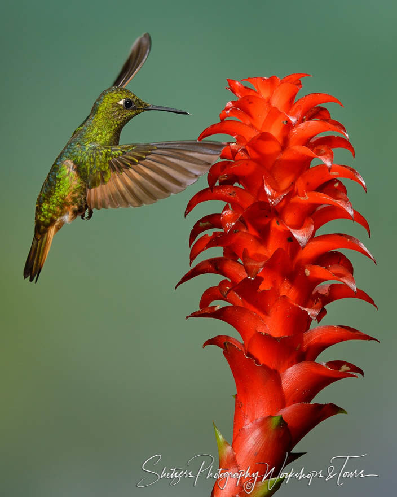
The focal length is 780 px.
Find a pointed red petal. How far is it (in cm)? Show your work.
Position in the image: (235, 319)
Edge pixels: (193, 312), (267, 329)
Span in pixels = sqrt((267 - 193)^2 + (329 - 312)^2) = 76 px
Real span ≈ 2.6 cm
Depth = focal length * real span / span in pixels = 780 * 2.6 / 76 = 26.7 cm
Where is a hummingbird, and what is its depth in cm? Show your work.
Position in the image: (113, 163)
Edge pixels: (23, 270), (177, 109)
Span in pixels = sqrt((177 - 23)^2 + (270 - 109)^2) = 223 px
Real span ≈ 9.8 cm
Depth = focal length * real span / span in pixels = 780 * 9.8 / 223 = 34.3 cm
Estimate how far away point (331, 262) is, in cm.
27.6
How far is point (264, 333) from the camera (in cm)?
26.4
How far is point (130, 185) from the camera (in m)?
0.32
